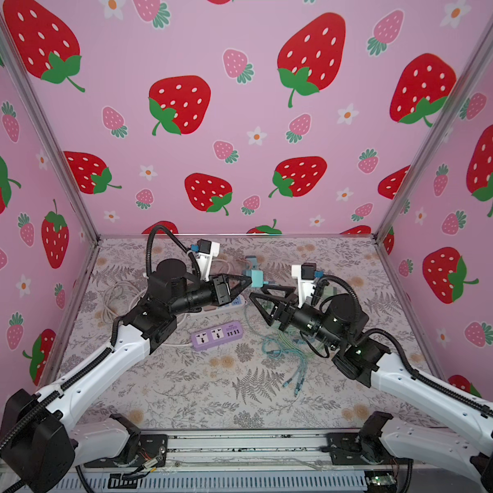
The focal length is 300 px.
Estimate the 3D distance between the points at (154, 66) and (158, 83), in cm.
4.0
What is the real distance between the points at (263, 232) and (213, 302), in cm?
69.5
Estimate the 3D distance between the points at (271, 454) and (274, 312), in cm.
39.9
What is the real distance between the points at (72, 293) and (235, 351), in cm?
64.9
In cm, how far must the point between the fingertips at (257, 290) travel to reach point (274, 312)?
8.0
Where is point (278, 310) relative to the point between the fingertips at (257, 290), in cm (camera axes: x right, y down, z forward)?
3.5, 3.5, -7.7
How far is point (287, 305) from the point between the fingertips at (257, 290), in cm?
10.4
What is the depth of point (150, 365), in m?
0.901
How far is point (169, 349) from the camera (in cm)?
93.2
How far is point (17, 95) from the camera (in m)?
0.821
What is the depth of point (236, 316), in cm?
101.2
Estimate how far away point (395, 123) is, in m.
0.924
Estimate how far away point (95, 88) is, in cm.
84.9
